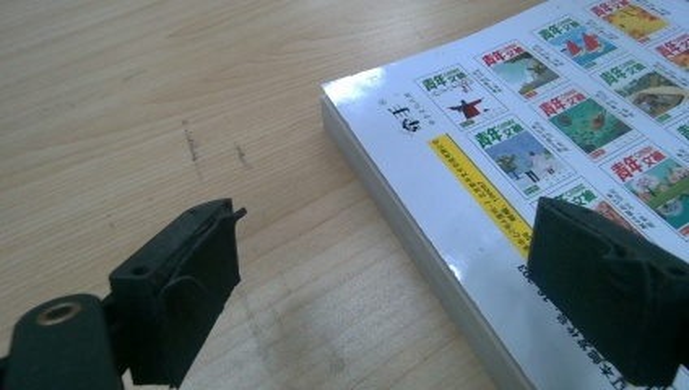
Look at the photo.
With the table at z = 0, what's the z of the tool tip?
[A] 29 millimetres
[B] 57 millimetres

A

